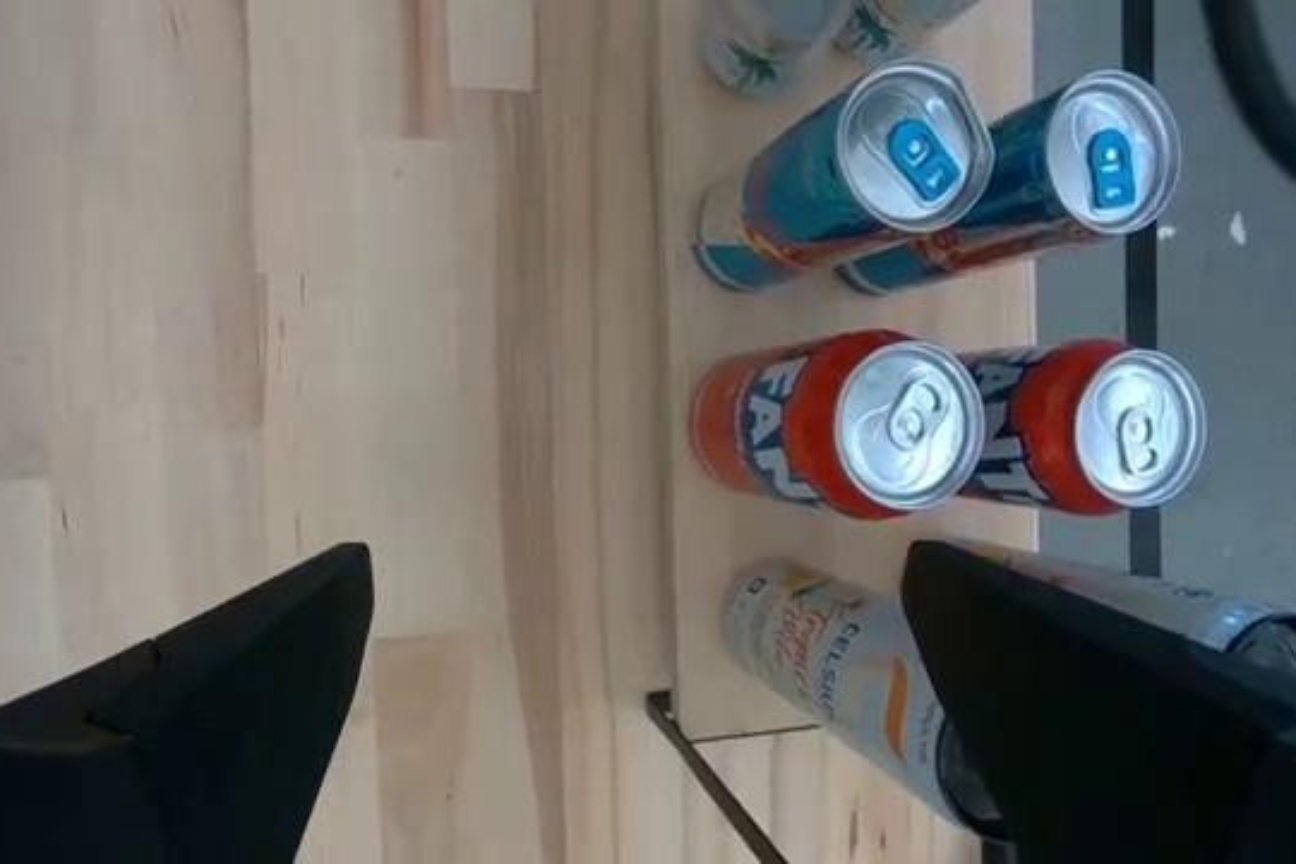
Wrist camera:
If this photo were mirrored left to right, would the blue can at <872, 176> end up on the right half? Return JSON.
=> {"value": "no"}
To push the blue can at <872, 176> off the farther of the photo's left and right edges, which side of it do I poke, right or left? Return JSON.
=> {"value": "right"}
